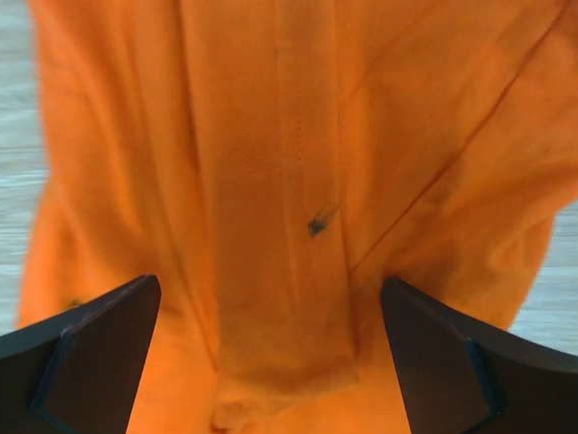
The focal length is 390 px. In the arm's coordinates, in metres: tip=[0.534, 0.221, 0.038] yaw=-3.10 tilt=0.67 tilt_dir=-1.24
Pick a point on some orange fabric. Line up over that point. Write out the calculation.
Orange fabric: at (274, 155)
Where the gripper would land: (267, 286)
Gap right in the image: about 0.003 m
Gap up in the image: about 0.049 m
Image right, in the arm's axes = (cos(yaw), sin(yaw)) = (cos(-3.10), sin(-3.10)) = (-0.999, -0.042)
Image up, in the arm's axes = (-sin(yaw), cos(yaw)) = (0.042, -0.999)
Move = gap right * image right + gap up * image up = 0.003 * (-0.999, -0.042) + 0.049 * (0.042, -0.999) = (-0.001, -0.049) m
Target = tip + move = (0.534, 0.221) + (-0.001, -0.049) = (0.533, 0.172) m
Length of the move = sqrt((-0.001)^2 + (-0.049)^2) = 0.049 m
Lined up before moving (within 0.02 m)? 0.049 >= 0.02, so no
